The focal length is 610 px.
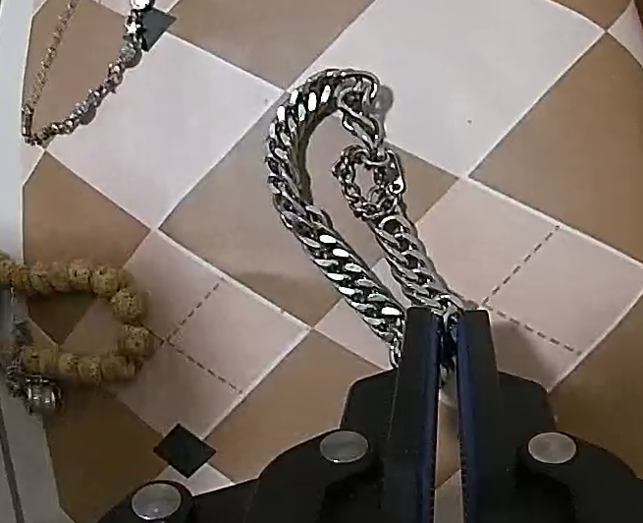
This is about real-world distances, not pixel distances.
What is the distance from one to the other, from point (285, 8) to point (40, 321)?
12.1cm

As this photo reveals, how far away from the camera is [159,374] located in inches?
6.41

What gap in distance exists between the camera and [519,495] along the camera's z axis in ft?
0.245

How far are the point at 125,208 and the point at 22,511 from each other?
0.115 meters

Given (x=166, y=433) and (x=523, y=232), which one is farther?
(x=166, y=433)

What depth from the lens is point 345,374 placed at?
14.6cm

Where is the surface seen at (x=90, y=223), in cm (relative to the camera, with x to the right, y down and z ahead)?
(-6.9, -0.9, 17.2)

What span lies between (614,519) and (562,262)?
0.257ft

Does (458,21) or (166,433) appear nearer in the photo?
(458,21)

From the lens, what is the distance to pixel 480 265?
0.136 m

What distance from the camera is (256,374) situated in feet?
0.504

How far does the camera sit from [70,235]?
175mm

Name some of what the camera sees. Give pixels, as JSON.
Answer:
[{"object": "thick silver chain", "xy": [344, 191]}]

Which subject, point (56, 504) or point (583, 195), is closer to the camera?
point (583, 195)

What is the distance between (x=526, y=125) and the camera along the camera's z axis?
13.3 centimetres

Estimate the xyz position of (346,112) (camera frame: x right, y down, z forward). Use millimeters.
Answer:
(6, -36, 146)

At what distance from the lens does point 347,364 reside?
0.146 meters

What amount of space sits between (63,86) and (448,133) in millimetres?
125
